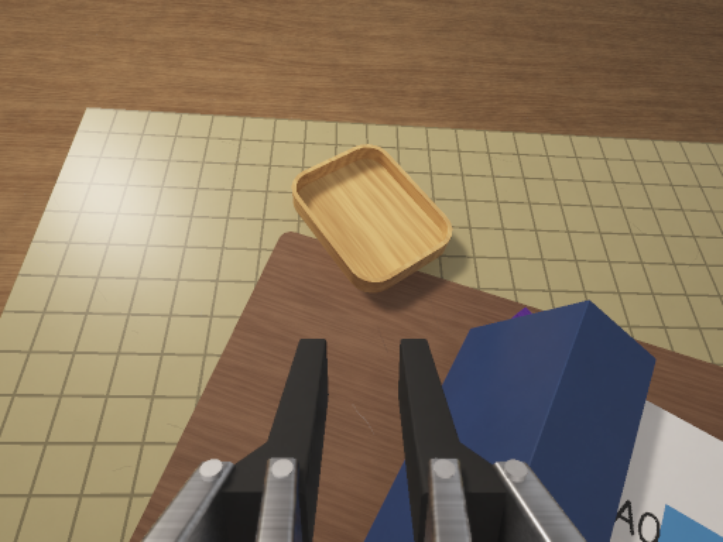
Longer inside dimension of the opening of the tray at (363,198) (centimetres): 11
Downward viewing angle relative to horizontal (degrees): 61
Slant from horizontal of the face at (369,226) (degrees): 0
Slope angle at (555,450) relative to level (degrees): 22
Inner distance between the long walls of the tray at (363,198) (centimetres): 8
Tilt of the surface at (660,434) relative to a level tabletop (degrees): 0
